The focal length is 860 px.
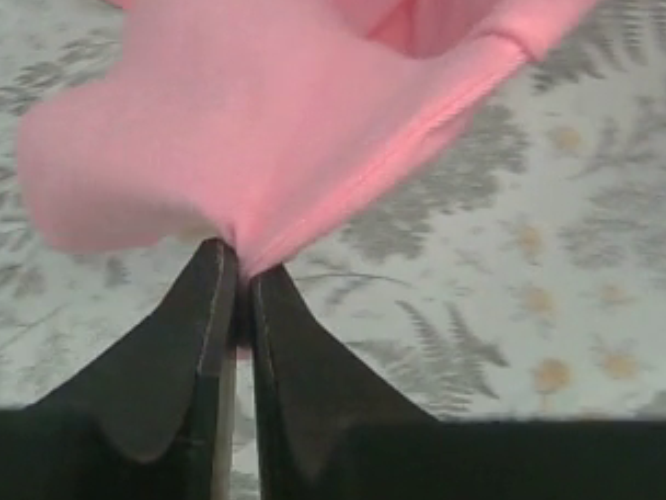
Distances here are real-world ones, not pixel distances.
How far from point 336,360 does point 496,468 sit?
0.061 m

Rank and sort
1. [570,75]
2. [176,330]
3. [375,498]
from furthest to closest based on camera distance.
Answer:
[570,75], [176,330], [375,498]

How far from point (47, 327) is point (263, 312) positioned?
1.349 feet

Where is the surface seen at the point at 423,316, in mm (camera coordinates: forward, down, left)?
(504, 37, -51)

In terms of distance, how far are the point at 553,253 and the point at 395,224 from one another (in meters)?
0.091

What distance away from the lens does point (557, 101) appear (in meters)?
0.503

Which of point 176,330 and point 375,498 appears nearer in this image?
point 375,498

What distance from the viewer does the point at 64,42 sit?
0.478 meters

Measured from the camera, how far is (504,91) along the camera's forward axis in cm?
50.1

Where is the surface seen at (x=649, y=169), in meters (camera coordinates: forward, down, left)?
(0.510, -0.047, -0.180)

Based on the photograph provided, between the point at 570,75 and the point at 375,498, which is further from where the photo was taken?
the point at 570,75

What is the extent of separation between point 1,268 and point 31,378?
0.065 meters

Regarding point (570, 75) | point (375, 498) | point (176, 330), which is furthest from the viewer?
point (570, 75)

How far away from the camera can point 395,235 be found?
1.641 ft

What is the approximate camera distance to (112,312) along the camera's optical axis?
0.490 metres

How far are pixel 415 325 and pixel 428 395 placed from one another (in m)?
0.040

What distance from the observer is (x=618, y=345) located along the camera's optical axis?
514 millimetres

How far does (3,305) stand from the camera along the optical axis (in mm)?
485

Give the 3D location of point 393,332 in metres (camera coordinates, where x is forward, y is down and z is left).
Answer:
(0.503, 0.046, -0.033)

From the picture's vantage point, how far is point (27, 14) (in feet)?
1.559

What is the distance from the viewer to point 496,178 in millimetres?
503

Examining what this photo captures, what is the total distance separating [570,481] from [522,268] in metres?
0.484
